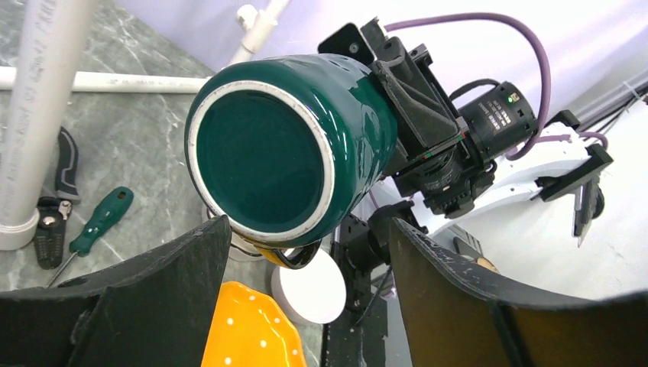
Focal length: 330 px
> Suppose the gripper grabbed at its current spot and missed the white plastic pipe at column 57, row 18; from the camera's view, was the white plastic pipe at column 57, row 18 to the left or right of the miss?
left
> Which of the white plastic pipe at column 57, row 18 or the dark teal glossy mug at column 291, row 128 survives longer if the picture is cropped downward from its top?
the dark teal glossy mug
